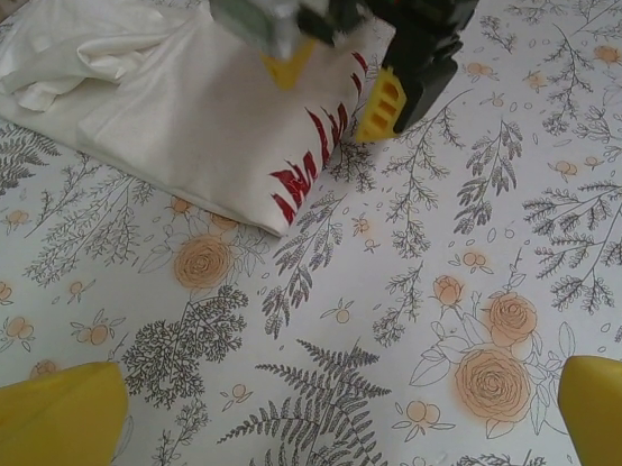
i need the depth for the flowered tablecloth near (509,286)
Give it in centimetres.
25.8
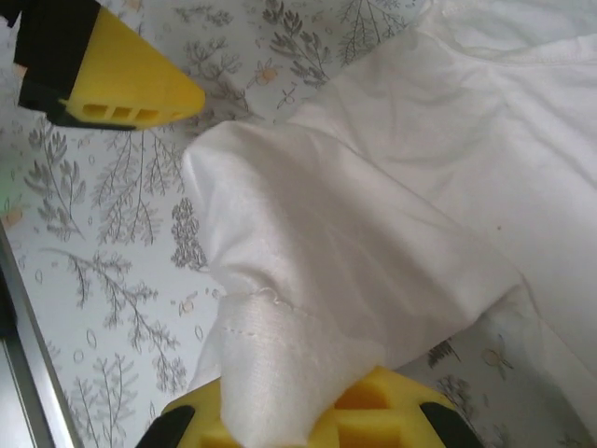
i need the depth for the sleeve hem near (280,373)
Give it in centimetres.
6.2
